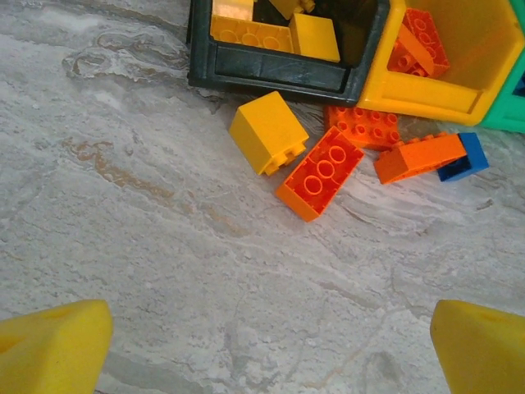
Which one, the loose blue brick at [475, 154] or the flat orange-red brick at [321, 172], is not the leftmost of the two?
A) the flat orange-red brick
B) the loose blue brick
B
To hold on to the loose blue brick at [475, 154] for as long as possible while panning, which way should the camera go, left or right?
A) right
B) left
A
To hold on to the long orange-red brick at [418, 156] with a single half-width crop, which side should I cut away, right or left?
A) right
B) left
B
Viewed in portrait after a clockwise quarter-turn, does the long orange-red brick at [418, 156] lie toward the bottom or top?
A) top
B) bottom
B
